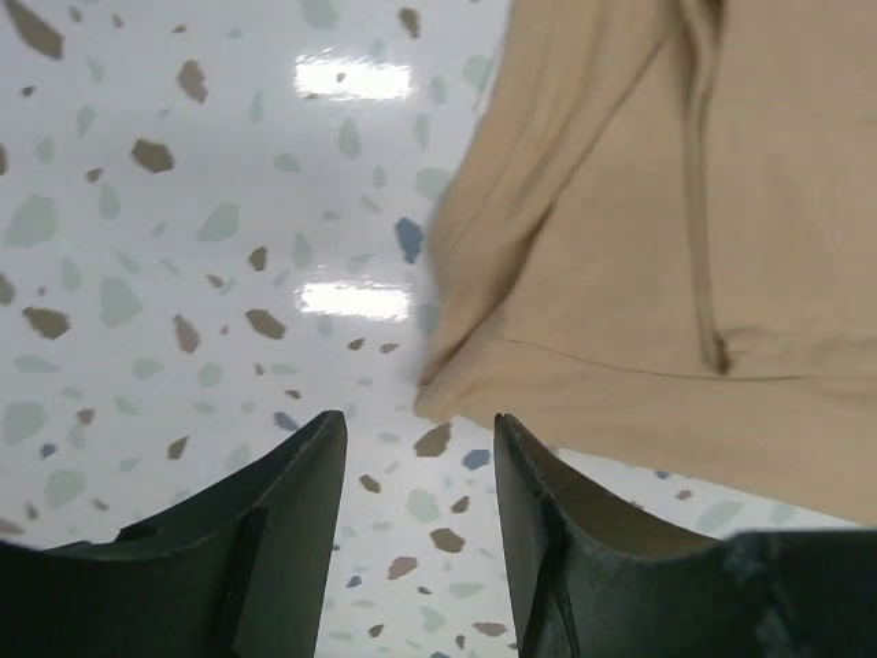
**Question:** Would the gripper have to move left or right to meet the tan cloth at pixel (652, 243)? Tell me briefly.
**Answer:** Right, I think.

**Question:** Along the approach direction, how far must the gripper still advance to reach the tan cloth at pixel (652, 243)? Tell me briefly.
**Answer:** Around 11.6 cm to go.

